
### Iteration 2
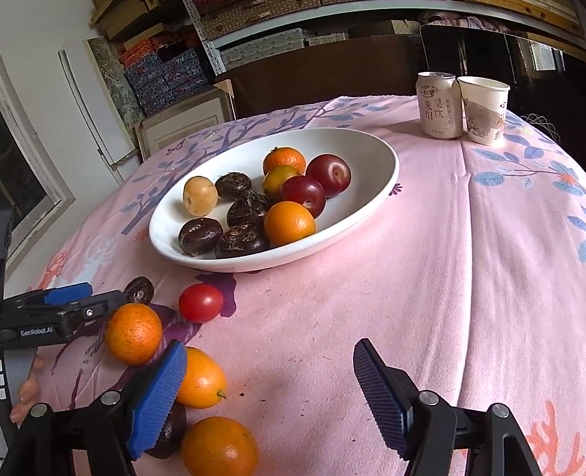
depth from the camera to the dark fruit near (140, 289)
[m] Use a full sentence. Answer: Looking through the camera, the dark fruit near (140, 289) is about 0.203 metres away.
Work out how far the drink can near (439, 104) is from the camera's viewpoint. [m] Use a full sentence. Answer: The camera is separated from the drink can near (439, 104) by 0.291 metres.
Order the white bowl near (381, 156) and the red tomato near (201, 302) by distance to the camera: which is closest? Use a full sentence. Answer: Looking at the white bowl near (381, 156) and the red tomato near (201, 302), the camera sits closer to the red tomato.
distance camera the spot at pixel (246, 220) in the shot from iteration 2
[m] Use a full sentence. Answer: The z-distance from the camera to the spot at pixel (246, 220) in the shot from iteration 2 is 0.227 metres.
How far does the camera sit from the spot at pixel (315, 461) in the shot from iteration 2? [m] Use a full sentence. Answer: The depth of the spot at pixel (315, 461) in the shot from iteration 2 is 0.098 metres.

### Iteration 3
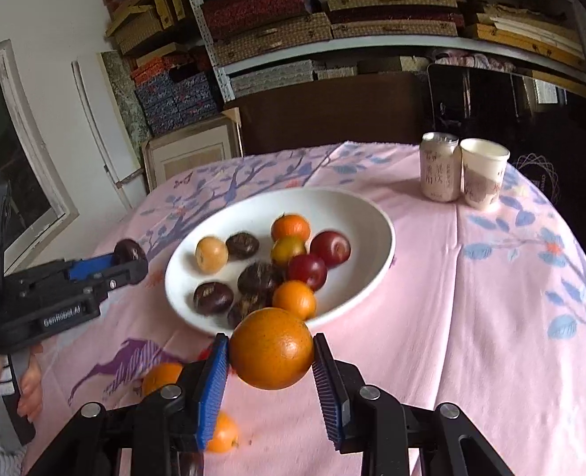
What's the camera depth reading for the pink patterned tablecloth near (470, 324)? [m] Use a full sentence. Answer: The distance between the camera and the pink patterned tablecloth near (470, 324) comes out to 0.192 metres.
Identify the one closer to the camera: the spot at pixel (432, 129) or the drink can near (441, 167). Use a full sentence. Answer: Between the spot at pixel (432, 129) and the drink can near (441, 167), the one closer to the camera is the drink can near (441, 167).
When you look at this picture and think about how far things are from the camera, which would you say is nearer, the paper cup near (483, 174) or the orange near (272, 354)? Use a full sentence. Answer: The nearer to the camera, of the paper cup near (483, 174) and the orange near (272, 354), is the orange.
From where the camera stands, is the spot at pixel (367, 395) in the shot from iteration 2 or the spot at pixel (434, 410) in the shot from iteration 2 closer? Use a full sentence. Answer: Of the spot at pixel (367, 395) in the shot from iteration 2 and the spot at pixel (434, 410) in the shot from iteration 2, nearest the camera position is the spot at pixel (434, 410) in the shot from iteration 2.
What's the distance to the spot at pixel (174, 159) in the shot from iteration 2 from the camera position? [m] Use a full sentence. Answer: Looking through the camera, the spot at pixel (174, 159) in the shot from iteration 2 is about 0.561 metres away.

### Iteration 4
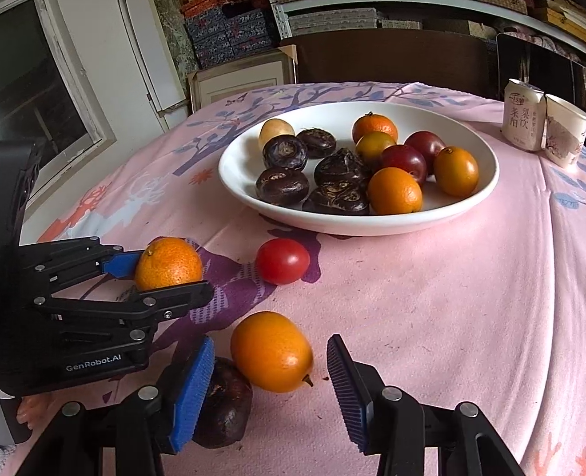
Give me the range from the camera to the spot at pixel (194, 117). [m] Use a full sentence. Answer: In this image, the depth of the spot at pixel (194, 117) is roughly 0.554 metres.
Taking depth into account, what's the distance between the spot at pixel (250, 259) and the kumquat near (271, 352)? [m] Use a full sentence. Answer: Going straight from the spot at pixel (250, 259) to the kumquat near (271, 352) covers 0.096 metres.
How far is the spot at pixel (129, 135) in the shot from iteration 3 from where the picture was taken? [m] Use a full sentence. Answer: The spot at pixel (129, 135) in the shot from iteration 3 is at a depth of 1.344 metres.
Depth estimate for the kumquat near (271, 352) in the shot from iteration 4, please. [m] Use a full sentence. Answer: The range from the camera to the kumquat near (271, 352) in the shot from iteration 4 is 0.103 metres.
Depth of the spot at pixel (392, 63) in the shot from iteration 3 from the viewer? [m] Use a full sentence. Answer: The distance from the camera to the spot at pixel (392, 63) in the shot from iteration 3 is 0.958 metres.
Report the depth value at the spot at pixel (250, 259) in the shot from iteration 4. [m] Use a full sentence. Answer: From where the picture was taken, the spot at pixel (250, 259) in the shot from iteration 4 is about 0.192 metres away.
